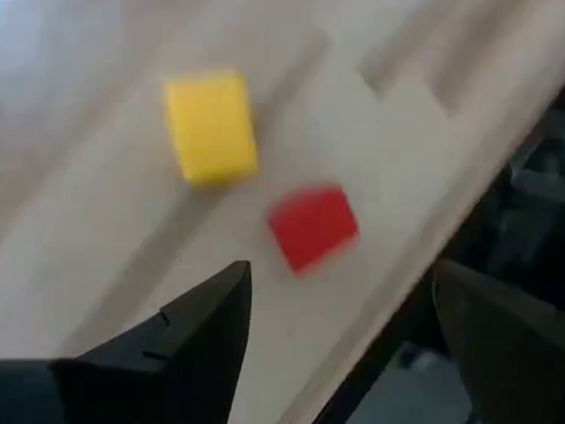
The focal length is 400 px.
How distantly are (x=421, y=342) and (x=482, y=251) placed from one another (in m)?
0.07

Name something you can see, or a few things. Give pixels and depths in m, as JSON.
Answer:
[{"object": "red block", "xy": [314, 227], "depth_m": 0.183}, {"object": "yellow block", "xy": [210, 125], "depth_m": 0.154}]

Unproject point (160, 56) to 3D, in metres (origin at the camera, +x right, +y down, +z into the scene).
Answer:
(-0.048, -0.062, 0.161)

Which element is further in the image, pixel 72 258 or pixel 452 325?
pixel 72 258

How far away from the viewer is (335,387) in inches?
9.39

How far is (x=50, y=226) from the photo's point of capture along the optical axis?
16.1 centimetres

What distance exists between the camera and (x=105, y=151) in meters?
0.16

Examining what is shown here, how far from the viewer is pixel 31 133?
15.1 cm

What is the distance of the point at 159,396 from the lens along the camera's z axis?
5.6 cm

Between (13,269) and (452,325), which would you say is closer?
(452,325)

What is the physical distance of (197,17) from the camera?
163 mm

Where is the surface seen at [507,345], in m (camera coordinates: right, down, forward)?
(0.042, 0.025, 0.072)

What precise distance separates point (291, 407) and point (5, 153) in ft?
0.61

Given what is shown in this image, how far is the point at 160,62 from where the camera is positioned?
162 mm

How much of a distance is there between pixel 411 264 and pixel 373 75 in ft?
0.37

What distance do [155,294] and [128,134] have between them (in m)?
0.07

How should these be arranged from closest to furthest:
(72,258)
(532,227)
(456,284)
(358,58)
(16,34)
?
(456,284) → (16,34) → (72,258) → (358,58) → (532,227)

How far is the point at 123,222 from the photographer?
171 millimetres
